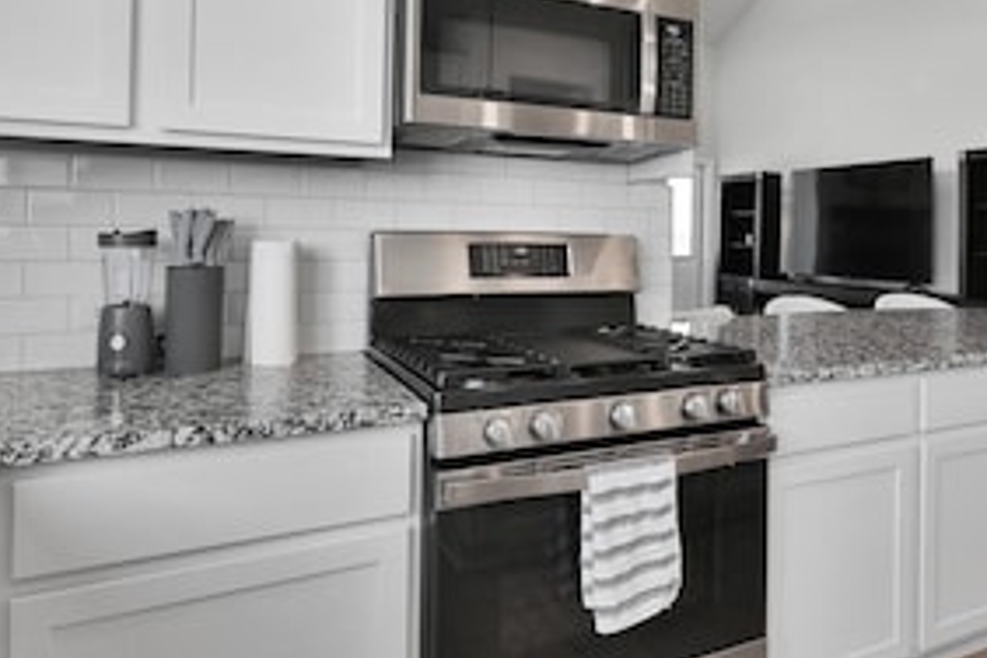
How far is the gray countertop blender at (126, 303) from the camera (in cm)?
171.5
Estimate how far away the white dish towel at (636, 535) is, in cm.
161.6
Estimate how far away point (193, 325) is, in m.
1.753
